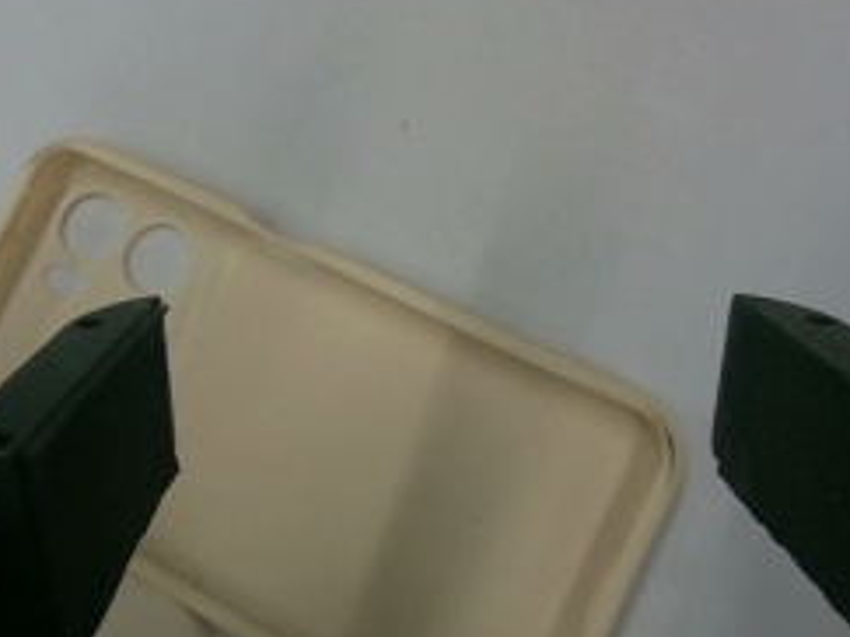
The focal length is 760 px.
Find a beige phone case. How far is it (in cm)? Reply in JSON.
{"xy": [414, 509], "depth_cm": 16.6}
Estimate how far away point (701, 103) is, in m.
0.171
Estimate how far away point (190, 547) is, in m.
0.173
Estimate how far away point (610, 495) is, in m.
0.159
